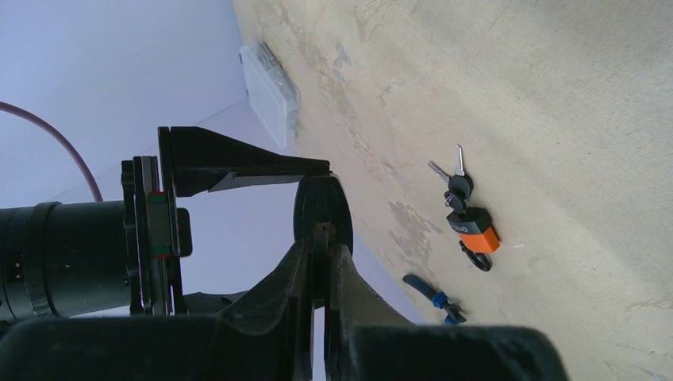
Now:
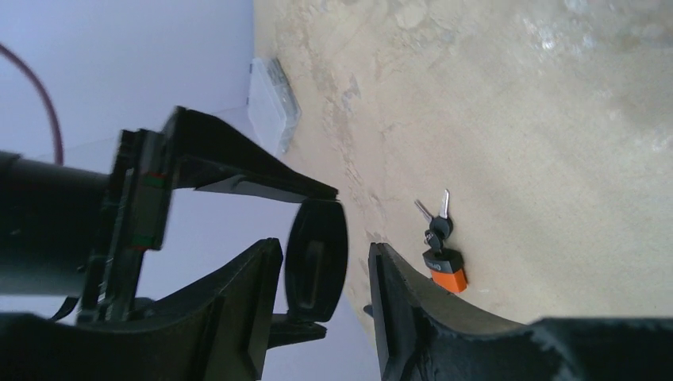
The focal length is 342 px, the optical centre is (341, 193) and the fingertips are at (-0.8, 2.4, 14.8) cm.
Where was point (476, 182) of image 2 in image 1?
[488, 131]
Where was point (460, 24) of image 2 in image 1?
out of view
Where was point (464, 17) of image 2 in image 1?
out of view
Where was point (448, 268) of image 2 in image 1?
[476, 229]
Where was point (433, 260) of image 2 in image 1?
[458, 223]
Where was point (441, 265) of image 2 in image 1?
[467, 227]
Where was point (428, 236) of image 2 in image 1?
[449, 197]
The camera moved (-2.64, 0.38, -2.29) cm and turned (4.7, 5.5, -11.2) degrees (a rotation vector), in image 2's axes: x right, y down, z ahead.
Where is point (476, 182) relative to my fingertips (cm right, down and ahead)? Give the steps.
In image 1: (488, 131)
Lens distortion: small
Corrected for the turn = (488, 131) rotated by (-4.7, -5.5, 11.2) degrees = (456, 186)
Parallax in x = 456 − 476 = -20 px
Pixels from centre = 456 − 341 = 115 px
Depth = (focal length × move right − pixels from centre × move ahead) ÷ parallax = (342 × (-2.64) − 115 × (-2.29)) ÷ (-20) = (-902.88 − (-263.35)) ÷ (-20) = -639.53 ÷ (-20) = 32.0 cm
Right of the camera = (x − centre x) × depth ÷ focal length = (476 − 341) × 32.0 ÷ 342 = 12.6 cm
Down from the camera = (y − centre y) × depth ÷ focal length = (182 − 193) × 32.0 ÷ 342 = -1.0 cm
Offset = (right, down, depth) − fingertips = (12.6, -1.0, 32.0) − (-0.8, 2.4, 14.8) = (13.4, -3.4, 17.2) cm
If I closed now, would that point be between the fingertips? no
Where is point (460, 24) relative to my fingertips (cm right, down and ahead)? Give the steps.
In image 1: out of view, so can't triangulate
Estimated depth ≈ 27.1 cm
Right of the camera = (x − centre x) × depth ÷ focal length = (460 − 341) × 27.1 ÷ 342 = 9.4 cm
Down from the camera = (y − centre y) × depth ÷ focal length = (24 − 193) × 27.1 ÷ 342 = -13.4 cm
Offset = (right, down, depth) − fingertips = (9.4, -13.4, 27.1) − (-0.8, 2.4, 14.8) = (10.2, -15.8, 12.3) cm
If I closed now, would that point be between the fingertips? no
